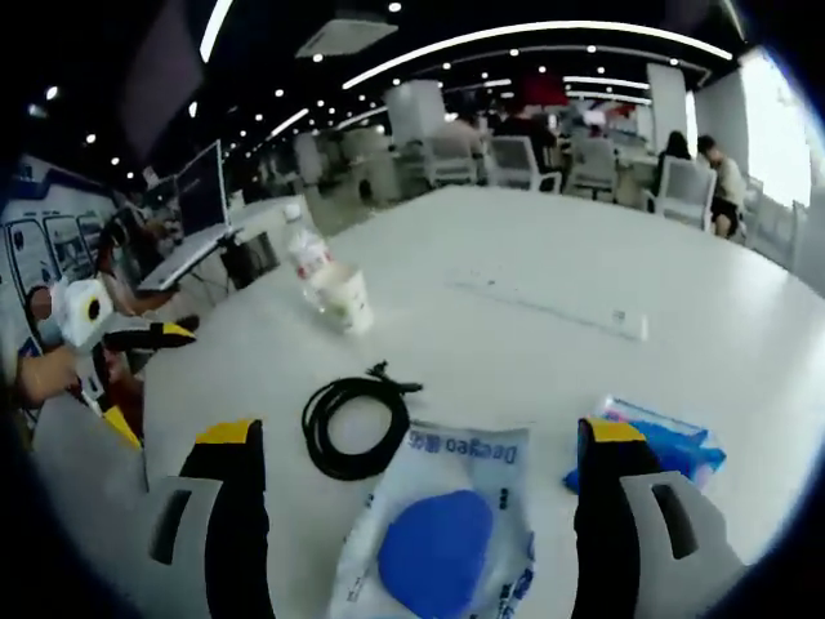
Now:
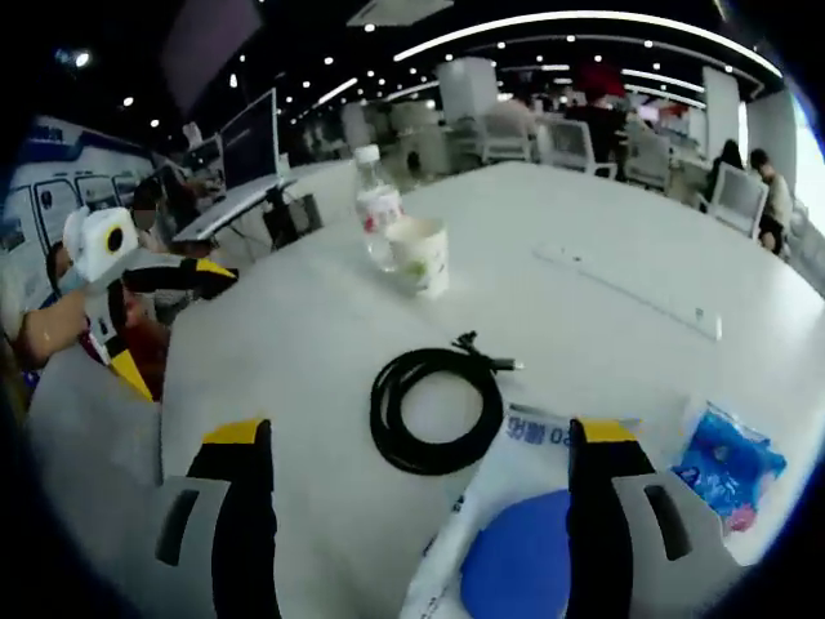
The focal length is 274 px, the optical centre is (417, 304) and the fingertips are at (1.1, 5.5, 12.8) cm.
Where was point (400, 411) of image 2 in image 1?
[327, 429]
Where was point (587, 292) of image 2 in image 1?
[498, 312]
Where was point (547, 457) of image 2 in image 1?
[444, 463]
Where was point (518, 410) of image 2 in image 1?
[418, 425]
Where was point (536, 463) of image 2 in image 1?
[435, 468]
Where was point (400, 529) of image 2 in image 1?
[326, 523]
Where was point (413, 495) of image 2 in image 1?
[338, 496]
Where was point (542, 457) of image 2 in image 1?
[440, 463]
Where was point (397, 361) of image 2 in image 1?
[324, 390]
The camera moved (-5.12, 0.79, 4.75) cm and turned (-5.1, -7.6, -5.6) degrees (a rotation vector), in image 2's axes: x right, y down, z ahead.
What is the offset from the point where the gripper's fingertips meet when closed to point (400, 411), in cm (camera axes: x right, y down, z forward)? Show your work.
In image 1: (327, 429)
Lens distortion: too large to triangulate
Estimated depth: about 20.0 cm
Right of the camera: about -1.3 cm
Down from the camera: about 8.2 cm
From the fingertips = (right, down, depth) - fingertips = (-1.3, 8.2, 20.0) - (1.1, 5.5, 12.8) = (-2.4, 2.7, 7.2) cm
Is that point where the fingertips would close? no
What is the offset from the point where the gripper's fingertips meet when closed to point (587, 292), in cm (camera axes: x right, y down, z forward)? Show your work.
In image 1: (498, 312)
Lens distortion: too large to triangulate
Estimated depth: about 27.9 cm
Right of the camera: about 20.0 cm
Down from the camera: about -1.5 cm
From the fingertips = (right, down, depth) - fingertips = (20.0, -1.5, 27.9) - (1.1, 5.5, 12.8) = (18.9, -7.0, 15.1) cm
Is that point where the fingertips would close? no
